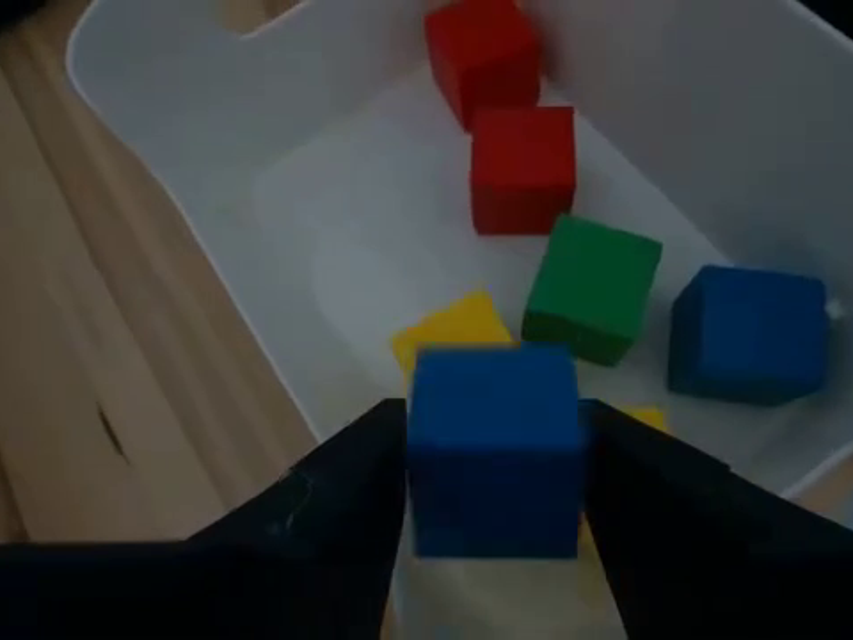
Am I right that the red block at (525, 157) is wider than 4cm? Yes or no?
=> no
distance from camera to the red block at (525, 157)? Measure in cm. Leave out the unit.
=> 16.5
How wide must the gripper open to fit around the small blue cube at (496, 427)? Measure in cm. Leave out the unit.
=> 2.7
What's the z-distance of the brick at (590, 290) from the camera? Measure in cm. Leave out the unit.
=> 15.0
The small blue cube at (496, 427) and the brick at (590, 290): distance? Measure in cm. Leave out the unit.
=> 7.2
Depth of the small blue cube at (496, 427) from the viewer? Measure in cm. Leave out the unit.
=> 9.0
